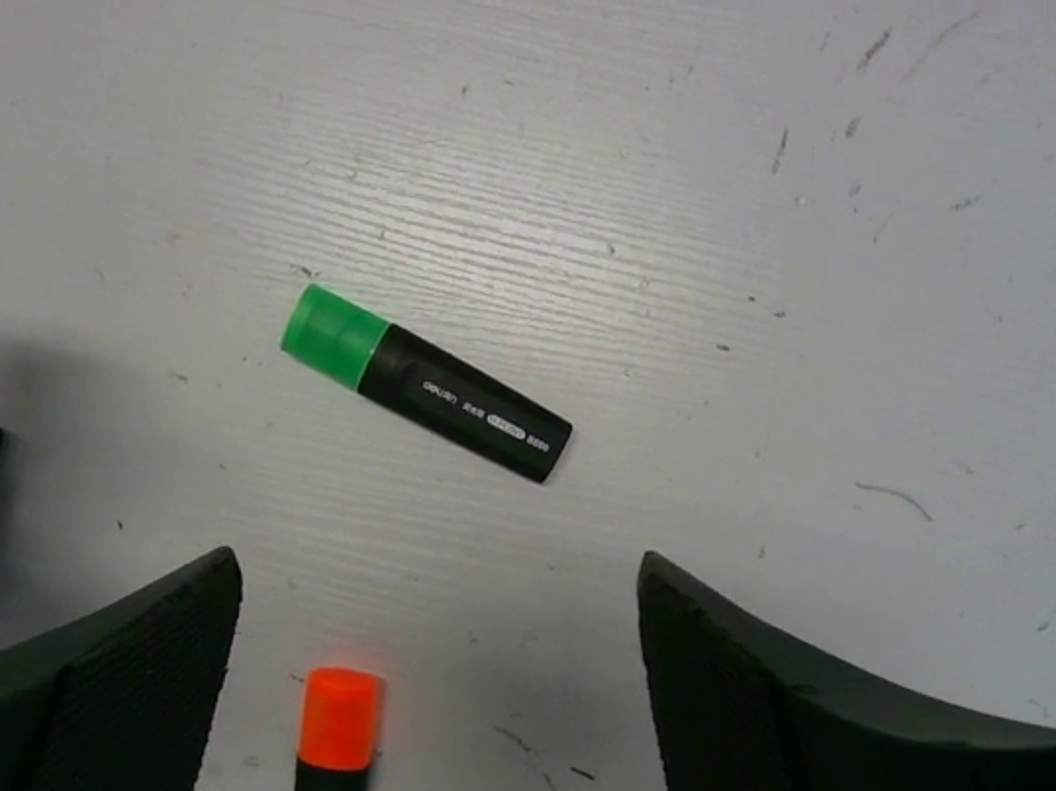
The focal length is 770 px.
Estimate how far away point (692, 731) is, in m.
0.112
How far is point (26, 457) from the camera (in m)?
0.296
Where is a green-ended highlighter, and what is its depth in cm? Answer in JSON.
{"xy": [336, 337], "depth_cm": 26.5}
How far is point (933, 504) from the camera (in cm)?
26.7
